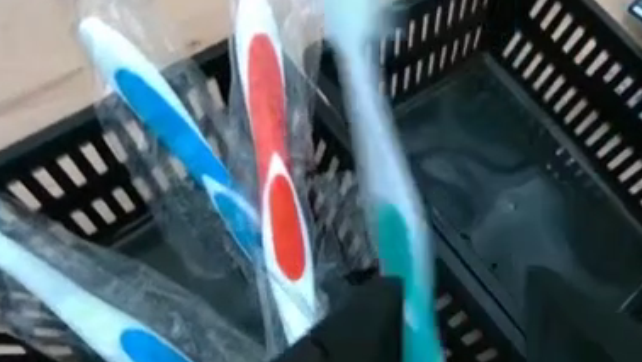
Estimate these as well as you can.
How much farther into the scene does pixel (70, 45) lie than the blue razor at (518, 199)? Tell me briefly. I'd need a view that shows the blue razor, and this one doesn't.
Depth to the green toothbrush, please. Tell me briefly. Depth: 0.154 m.
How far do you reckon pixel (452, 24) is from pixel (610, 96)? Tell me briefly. 0.069 m
